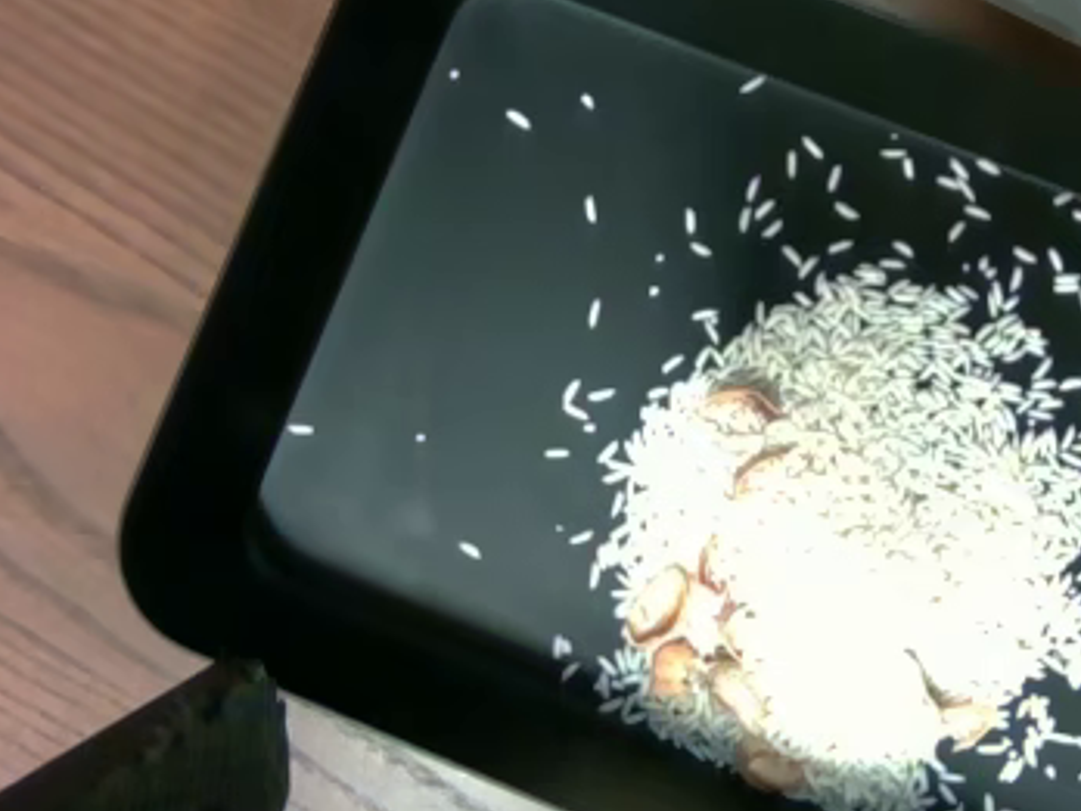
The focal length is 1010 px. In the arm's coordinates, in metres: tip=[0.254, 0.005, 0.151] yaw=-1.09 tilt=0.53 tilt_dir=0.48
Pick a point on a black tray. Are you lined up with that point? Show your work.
Black tray: pixel (414, 346)
Spot straight below the gripper: (691, 532)
Gap right in the image ~ -0.072 m
Gap up in the image ~ 0.046 m
Image right, in the arm's axes = (cos(yaw), sin(yaw)) = (cos(-1.09), sin(-1.09)) = (0.462, -0.887)
Image up, in the arm's axes = (-sin(yaw), cos(yaw)) = (0.887, 0.462)
Move = gap right * image right + gap up * image up = -0.072 * (0.462, -0.887) + 0.046 * (0.887, 0.462) = (0.008, 0.085) m
Target = tip + move = (0.254, 0.005) + (0.008, 0.085) = (0.262, 0.090) m
Length of the move = sqrt(0.008**2 + 0.085**2) = 0.085 m
Lined up (within 0.02 m)? 0.085 >= 0.02, so no
